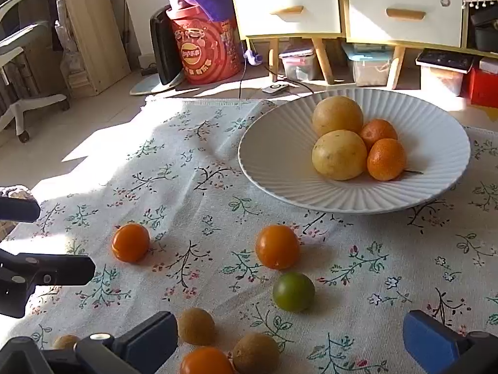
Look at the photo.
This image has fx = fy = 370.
Width across the green citrus, please. Report lengths in mm.

28 mm

Depth to the green citrus, please. Report lengths in mm.

234 mm

So how far is the white ribbed plate at column 424, row 141 from the green citrus at column 293, row 292 (mm)?

202 mm

